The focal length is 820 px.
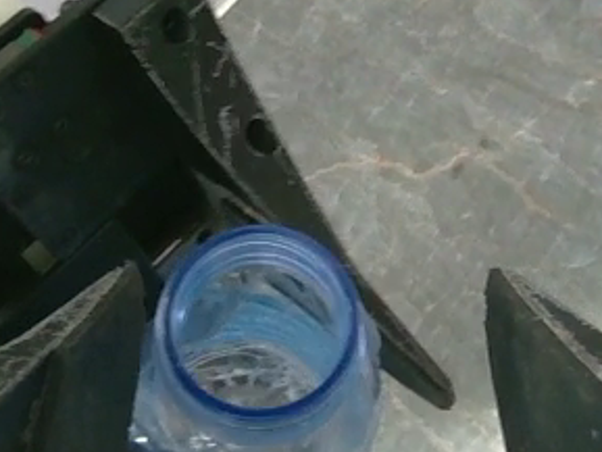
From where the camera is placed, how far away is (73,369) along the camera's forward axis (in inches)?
4.24

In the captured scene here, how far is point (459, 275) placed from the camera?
0.511 metres

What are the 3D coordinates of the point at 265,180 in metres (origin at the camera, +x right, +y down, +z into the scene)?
(-0.008, -0.011, 0.190)

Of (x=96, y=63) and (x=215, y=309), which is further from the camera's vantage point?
(x=96, y=63)

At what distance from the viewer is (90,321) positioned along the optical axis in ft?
0.385

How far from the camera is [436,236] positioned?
1.729 feet

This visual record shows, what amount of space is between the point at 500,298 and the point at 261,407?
0.150ft

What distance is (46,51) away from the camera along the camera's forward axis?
6.67 inches

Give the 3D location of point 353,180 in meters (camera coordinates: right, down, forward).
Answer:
(0.037, -0.033, 0.577)

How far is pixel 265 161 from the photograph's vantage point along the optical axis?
0.626 ft

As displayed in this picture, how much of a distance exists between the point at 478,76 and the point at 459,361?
19.1 centimetres

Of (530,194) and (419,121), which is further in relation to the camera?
(419,121)

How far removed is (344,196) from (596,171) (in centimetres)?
17.5

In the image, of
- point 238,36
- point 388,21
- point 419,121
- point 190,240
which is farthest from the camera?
point 238,36

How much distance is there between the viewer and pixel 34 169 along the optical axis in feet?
0.589

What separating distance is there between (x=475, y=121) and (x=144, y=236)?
36.8 centimetres

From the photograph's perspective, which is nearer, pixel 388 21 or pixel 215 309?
pixel 215 309

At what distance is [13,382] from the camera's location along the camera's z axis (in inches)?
3.74

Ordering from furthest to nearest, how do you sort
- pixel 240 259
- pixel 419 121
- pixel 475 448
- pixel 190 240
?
pixel 419 121 → pixel 475 448 → pixel 190 240 → pixel 240 259

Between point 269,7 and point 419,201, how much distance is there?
0.240m

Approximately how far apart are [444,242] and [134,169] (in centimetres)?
35.2

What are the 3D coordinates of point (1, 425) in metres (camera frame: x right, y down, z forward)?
(-0.031, 0.020, 0.086)

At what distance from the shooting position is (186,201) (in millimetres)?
213
